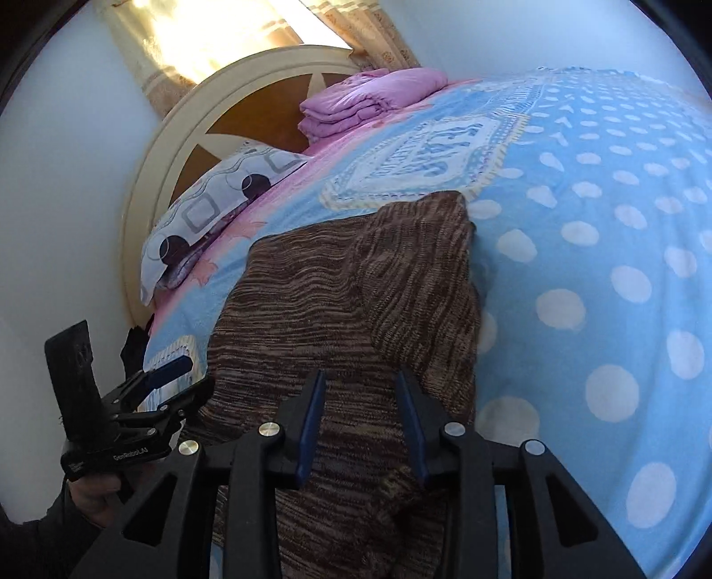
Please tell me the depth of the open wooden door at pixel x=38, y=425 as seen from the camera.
The camera can't see the open wooden door from here.
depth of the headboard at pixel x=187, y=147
700 mm
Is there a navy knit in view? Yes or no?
no
